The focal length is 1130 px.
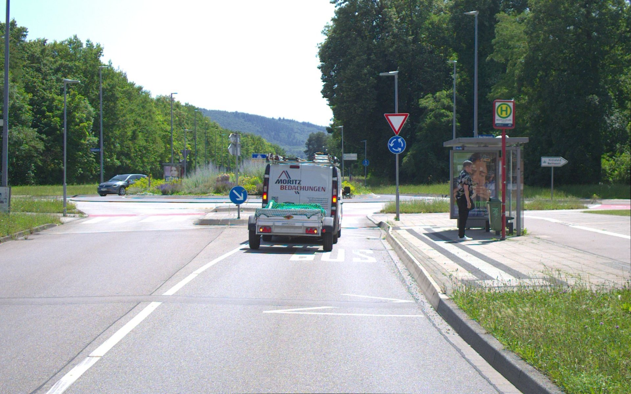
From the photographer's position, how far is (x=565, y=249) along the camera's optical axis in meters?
23.0

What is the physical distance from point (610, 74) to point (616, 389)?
243 feet

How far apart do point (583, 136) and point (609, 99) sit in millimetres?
3321

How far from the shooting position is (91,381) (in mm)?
8436

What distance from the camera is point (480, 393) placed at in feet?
27.0

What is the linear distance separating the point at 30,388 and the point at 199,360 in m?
1.76

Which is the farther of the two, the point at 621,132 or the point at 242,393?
the point at 621,132

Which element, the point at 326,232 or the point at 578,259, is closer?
the point at 578,259

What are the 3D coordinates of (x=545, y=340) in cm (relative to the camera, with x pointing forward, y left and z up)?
(952, -197, -124)

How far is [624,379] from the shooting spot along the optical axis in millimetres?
7606

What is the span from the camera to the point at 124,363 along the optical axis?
30.0 feet

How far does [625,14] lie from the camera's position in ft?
252

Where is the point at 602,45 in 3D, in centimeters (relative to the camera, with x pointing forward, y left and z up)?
(7688, -1976, 1004)

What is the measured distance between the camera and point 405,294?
1569cm

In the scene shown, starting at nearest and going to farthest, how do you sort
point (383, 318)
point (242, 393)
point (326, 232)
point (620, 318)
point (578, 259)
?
1. point (242, 393)
2. point (620, 318)
3. point (383, 318)
4. point (578, 259)
5. point (326, 232)

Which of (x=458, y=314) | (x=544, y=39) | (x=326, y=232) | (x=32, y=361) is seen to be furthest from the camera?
(x=544, y=39)

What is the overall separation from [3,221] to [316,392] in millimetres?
24184

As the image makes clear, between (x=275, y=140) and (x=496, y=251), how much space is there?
2281 inches

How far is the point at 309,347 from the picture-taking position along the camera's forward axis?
10.4 metres

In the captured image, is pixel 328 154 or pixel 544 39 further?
pixel 544 39

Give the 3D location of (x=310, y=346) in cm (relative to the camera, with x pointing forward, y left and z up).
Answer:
(1048, 3, -142)

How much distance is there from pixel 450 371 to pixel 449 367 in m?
0.20

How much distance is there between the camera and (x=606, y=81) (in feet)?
255
